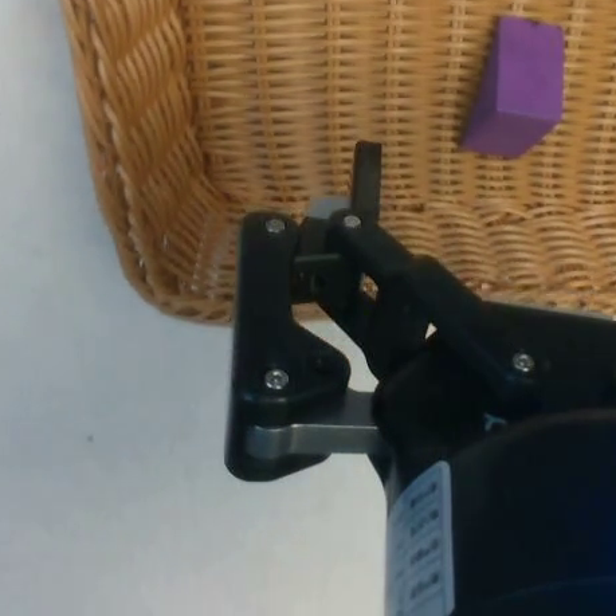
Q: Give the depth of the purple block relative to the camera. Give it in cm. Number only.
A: 32.2
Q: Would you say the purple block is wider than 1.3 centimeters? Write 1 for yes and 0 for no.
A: 1
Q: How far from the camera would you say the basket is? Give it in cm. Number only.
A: 33.1
